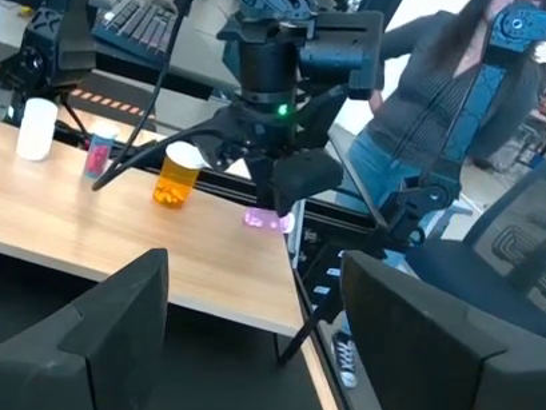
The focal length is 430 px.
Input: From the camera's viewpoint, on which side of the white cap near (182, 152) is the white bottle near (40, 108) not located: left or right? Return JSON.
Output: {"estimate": "right"}
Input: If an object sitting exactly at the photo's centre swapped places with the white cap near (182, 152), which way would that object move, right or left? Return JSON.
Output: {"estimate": "left"}
